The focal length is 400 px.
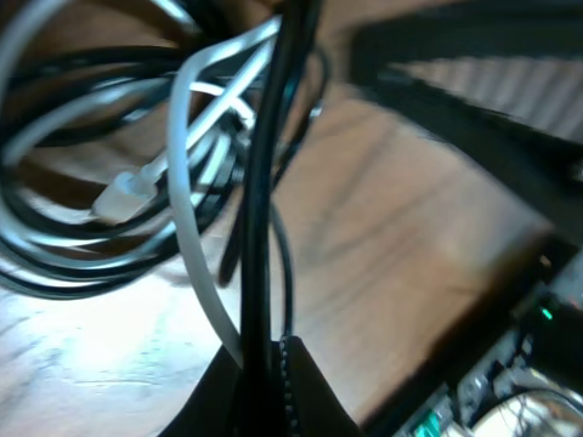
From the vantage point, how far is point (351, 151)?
20.1 cm

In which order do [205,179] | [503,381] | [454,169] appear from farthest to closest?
[503,381] > [454,169] > [205,179]

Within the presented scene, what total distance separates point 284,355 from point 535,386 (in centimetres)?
36.5

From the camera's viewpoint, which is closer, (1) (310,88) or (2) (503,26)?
(2) (503,26)

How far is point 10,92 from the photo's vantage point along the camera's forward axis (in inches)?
4.41

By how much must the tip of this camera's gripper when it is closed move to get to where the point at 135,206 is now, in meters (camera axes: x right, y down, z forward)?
(-0.047, -0.038, 0.040)

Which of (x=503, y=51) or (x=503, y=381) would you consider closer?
(x=503, y=51)

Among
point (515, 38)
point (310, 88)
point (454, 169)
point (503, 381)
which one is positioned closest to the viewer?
point (515, 38)

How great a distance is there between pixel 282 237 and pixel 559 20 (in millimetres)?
140

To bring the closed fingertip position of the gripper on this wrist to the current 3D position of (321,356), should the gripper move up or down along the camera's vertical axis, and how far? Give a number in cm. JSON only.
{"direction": "down", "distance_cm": 4.8}

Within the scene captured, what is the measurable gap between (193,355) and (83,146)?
0.106 meters

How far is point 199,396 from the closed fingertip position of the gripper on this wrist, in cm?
3.2

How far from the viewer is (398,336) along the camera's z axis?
0.917 feet

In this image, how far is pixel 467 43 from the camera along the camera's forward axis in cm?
7.7

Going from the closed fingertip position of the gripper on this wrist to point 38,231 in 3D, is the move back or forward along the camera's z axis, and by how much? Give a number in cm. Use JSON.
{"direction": "forward", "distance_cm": 2.9}

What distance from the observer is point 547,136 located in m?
0.101

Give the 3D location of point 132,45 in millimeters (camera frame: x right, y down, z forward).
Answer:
(-53, -58, 128)

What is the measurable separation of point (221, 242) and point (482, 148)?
0.110 metres

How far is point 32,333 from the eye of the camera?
135mm

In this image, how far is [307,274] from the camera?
20.9cm

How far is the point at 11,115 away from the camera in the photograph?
0.373 ft

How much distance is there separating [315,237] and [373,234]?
4.4cm

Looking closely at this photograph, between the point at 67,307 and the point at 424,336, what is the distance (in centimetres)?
24.9

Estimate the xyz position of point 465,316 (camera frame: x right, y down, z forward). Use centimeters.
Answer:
(14.1, 8.0, 33.0)

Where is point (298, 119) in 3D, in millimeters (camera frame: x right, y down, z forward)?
(3, -44, 177)

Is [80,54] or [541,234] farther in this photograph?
[541,234]

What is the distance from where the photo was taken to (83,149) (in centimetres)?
12.8
